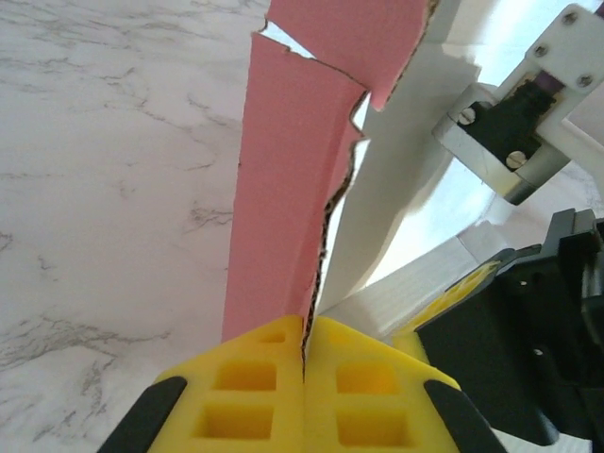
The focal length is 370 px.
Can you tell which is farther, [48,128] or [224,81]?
[224,81]

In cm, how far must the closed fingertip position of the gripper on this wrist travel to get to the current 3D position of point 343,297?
10.4

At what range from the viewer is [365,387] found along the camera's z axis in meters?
0.07

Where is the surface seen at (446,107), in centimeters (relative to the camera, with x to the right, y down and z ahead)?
(5.2, -4.2, 13.0)

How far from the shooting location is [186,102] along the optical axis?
10.04 inches

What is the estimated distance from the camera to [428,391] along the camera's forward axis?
6.0cm

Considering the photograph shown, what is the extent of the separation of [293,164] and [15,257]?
0.447 feet

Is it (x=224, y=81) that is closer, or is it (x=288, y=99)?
(x=288, y=99)

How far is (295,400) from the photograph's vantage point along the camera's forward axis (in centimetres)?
5.8

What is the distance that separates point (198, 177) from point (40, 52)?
0.14 m

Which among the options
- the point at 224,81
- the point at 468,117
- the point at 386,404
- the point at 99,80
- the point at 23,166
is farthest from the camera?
the point at 224,81

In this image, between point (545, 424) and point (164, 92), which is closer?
point (545, 424)

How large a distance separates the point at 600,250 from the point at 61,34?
0.33m

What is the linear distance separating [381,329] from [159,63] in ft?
0.79

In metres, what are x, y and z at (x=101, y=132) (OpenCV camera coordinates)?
(-0.114, -0.053, 0.209)

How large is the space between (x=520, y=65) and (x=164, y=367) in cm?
16.1

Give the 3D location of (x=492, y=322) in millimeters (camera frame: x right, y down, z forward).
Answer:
(65, 33, 124)

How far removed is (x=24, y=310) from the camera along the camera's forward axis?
139 mm

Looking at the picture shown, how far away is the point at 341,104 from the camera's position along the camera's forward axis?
7.0cm

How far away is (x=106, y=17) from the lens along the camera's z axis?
285mm

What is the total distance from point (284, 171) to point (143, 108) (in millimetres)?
190

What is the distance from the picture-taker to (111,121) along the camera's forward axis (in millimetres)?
217

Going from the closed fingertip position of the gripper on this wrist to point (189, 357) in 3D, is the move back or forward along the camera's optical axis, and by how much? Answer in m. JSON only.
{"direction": "forward", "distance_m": 0.055}

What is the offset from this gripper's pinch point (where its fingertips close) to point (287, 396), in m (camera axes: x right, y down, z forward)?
(-0.003, -0.002, -0.036)

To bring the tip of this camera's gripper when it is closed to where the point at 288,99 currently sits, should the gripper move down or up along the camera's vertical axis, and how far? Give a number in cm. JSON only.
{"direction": "up", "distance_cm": 5.6}

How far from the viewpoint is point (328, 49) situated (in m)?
0.07

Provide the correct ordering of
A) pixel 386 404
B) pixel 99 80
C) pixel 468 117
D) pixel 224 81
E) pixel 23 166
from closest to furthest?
pixel 386 404
pixel 468 117
pixel 23 166
pixel 99 80
pixel 224 81
